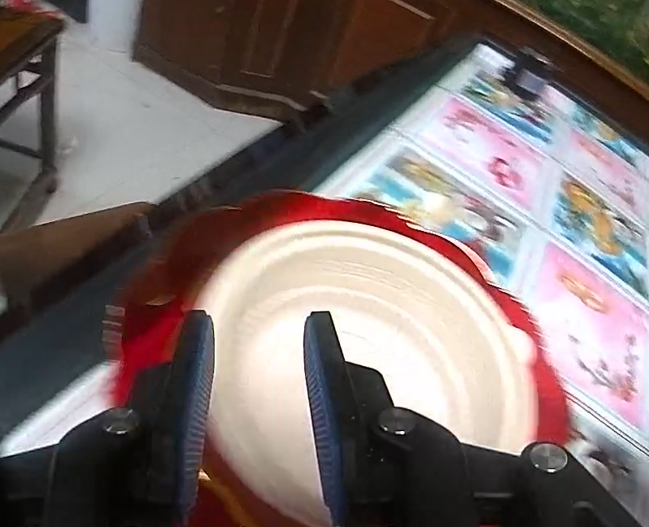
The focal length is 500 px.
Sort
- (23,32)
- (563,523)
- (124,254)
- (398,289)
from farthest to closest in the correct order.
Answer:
(23,32) > (124,254) > (398,289) > (563,523)

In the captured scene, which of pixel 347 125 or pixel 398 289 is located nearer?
pixel 398 289

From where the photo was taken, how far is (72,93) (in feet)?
4.591

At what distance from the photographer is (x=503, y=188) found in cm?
41.0

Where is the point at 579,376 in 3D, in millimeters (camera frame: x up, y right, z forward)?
(-77, 167, 294)

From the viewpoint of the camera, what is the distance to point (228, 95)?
1.555 meters

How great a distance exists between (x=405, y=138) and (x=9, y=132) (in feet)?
3.916

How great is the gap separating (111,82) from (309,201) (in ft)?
5.089

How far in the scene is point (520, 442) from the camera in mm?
172

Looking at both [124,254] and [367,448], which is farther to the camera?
[124,254]

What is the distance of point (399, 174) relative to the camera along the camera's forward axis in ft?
1.205

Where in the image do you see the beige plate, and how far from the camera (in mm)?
[370,320], 209 mm

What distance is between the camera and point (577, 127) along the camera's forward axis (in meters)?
0.593

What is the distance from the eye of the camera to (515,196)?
1.331ft

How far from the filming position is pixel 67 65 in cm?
149.8

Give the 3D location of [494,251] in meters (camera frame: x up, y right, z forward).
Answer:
(0.006, 0.122, 0.345)

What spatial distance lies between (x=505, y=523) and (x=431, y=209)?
29.3 cm

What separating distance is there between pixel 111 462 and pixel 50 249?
523 millimetres
